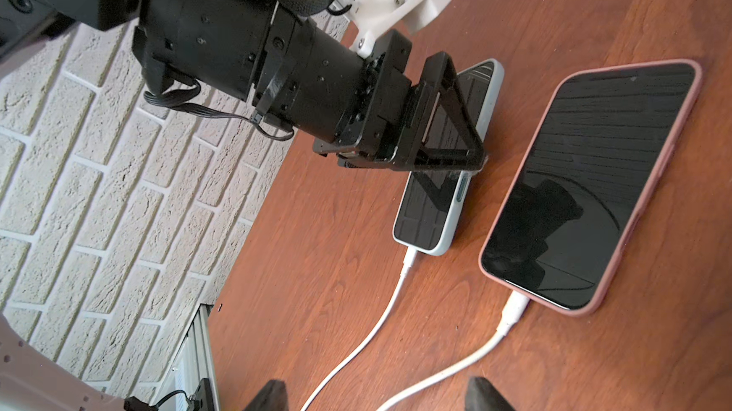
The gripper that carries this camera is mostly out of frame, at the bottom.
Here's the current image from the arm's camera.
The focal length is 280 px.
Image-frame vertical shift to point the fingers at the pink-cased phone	up
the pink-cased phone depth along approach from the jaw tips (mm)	105
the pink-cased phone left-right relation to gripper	right
